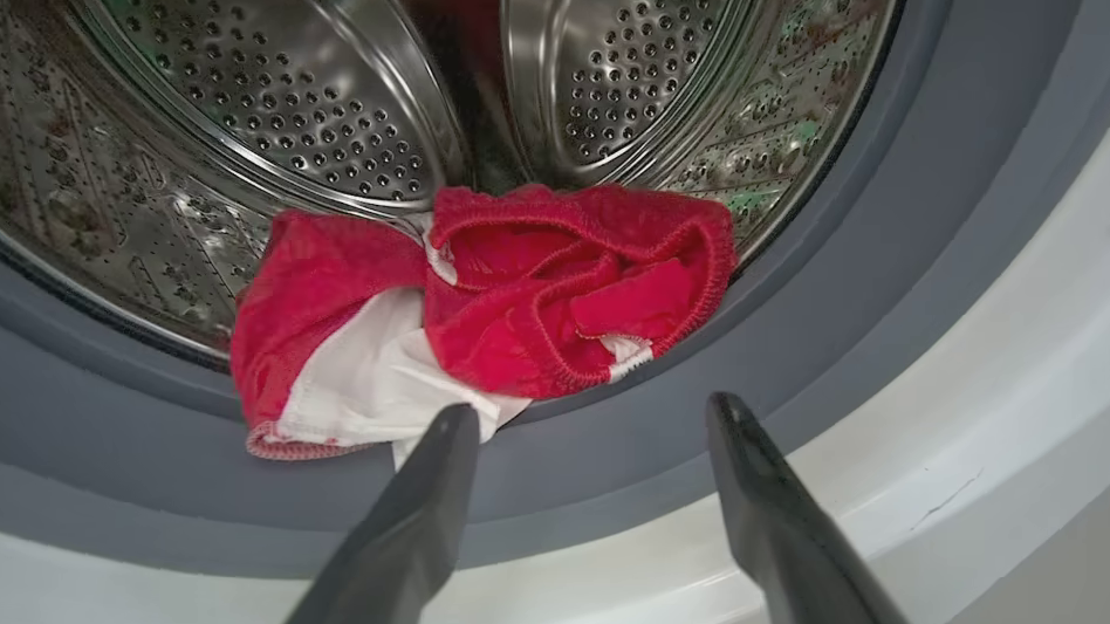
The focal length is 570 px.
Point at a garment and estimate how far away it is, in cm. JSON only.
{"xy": [555, 285], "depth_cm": 22.8}
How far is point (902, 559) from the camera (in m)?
0.245
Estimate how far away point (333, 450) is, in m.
0.191
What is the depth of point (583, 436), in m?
0.215
